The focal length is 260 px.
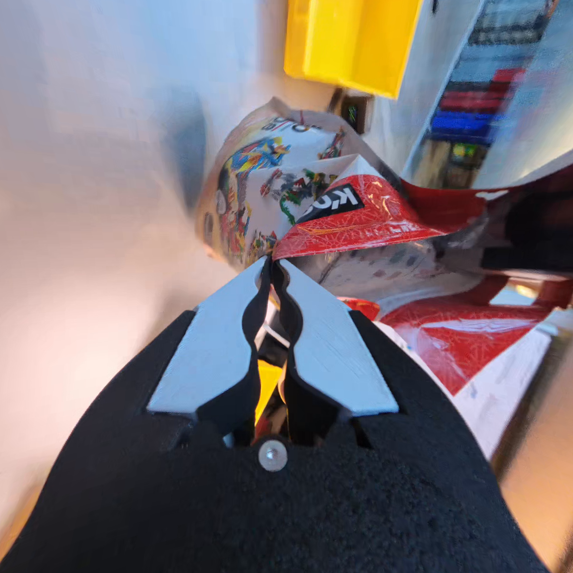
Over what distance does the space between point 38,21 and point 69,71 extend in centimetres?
3.0

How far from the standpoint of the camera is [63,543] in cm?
4.0

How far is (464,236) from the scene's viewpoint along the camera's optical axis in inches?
8.11

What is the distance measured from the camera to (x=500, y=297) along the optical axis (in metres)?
0.33

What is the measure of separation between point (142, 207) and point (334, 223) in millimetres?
268

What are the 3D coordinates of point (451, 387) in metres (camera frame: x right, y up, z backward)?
(0.113, -0.069, -0.189)

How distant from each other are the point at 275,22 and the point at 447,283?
1.397ft

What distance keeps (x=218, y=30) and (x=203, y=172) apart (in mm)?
158

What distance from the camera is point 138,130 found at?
275 millimetres

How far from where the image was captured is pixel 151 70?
0.26 metres

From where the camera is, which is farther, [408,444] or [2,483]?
[2,483]

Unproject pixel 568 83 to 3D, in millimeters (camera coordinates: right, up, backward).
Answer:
(3504, 2553, -3446)

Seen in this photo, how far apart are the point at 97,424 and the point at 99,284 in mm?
302

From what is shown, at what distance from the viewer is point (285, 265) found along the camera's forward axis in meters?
0.12

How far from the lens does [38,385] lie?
0.28 m

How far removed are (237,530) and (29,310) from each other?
32.7cm

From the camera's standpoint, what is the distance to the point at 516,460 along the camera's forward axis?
3009 mm

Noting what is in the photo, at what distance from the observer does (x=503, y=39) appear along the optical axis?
156.90 inches

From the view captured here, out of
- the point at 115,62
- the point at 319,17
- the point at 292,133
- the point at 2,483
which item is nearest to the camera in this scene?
the point at 292,133

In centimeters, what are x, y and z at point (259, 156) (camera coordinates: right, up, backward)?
(-2.1, 9.7, -19.4)

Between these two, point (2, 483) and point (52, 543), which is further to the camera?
point (2, 483)

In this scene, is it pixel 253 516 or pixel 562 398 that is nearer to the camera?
pixel 253 516

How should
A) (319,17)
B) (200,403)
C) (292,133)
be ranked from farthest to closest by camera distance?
(319,17) > (292,133) > (200,403)
